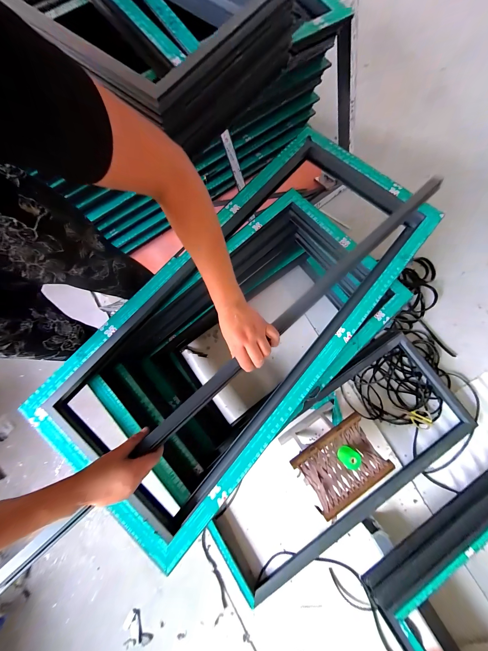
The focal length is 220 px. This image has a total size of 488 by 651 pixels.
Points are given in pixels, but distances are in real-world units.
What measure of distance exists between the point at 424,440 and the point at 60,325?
1.584m

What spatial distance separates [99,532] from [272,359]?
1.115 metres

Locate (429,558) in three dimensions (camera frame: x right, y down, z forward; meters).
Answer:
(0.726, 0.910, 0.859)

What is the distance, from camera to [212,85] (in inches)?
17.77

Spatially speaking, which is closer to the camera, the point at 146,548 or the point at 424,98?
the point at 146,548

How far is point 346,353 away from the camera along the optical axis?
0.708 metres

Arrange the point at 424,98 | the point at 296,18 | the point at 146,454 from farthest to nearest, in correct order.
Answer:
1. the point at 424,98
2. the point at 296,18
3. the point at 146,454

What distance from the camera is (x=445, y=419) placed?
111.3 centimetres

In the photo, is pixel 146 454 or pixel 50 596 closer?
pixel 146 454

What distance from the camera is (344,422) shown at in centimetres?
84.6

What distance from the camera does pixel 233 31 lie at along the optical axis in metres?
0.430

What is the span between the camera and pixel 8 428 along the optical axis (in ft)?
3.529

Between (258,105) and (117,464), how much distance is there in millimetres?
1437

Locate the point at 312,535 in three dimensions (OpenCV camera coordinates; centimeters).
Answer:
(32.2, 98.8, 103.3)

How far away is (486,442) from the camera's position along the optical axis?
1.132m

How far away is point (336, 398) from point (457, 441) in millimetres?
582

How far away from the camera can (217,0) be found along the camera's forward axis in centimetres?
57.8

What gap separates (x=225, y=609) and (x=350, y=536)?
0.628 m

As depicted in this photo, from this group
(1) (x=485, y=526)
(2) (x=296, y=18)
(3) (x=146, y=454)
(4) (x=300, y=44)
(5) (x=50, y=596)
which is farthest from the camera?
(5) (x=50, y=596)

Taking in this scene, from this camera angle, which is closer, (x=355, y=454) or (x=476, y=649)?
(x=355, y=454)

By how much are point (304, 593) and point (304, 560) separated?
7.92 inches

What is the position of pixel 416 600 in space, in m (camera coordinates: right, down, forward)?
(0.606, 0.967, 0.771)

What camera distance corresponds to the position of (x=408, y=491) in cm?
109.0
